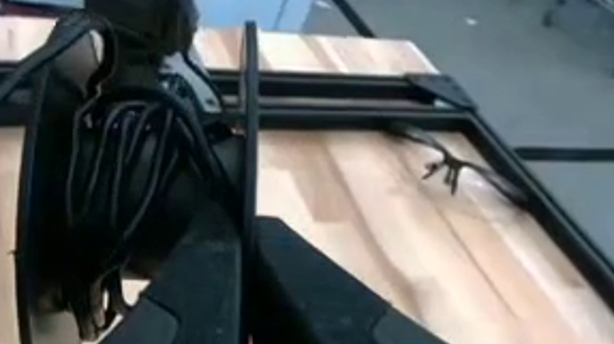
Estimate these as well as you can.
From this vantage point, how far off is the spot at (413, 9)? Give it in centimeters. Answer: 304.3 cm
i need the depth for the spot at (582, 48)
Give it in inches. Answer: 126.6 in
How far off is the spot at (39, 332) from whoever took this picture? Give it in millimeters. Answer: 112 mm
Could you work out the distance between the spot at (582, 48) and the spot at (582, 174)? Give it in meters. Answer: 1.019 m
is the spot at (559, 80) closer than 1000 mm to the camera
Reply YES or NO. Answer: NO
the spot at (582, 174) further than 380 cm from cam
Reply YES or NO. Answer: NO
